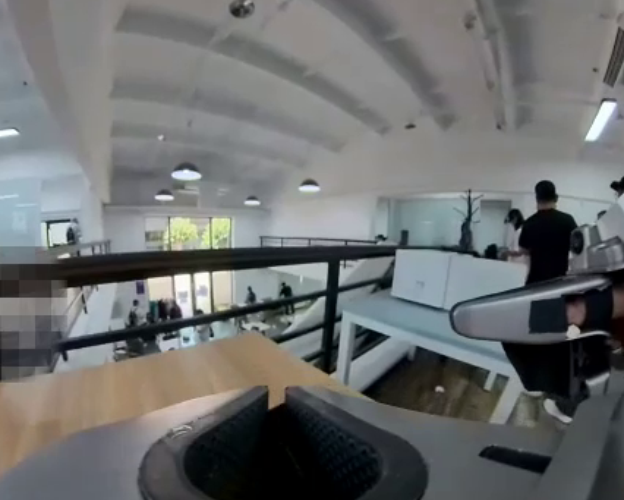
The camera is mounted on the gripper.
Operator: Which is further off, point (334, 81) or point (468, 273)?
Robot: Point (334, 81).
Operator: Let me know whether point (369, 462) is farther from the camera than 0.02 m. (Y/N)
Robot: Y.
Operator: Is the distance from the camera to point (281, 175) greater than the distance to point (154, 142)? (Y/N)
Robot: Y.
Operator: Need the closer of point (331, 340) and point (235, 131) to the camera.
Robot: Point (331, 340).
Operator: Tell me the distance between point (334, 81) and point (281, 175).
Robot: About 4.00 m.
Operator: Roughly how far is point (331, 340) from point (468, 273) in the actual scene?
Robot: About 0.75 m.
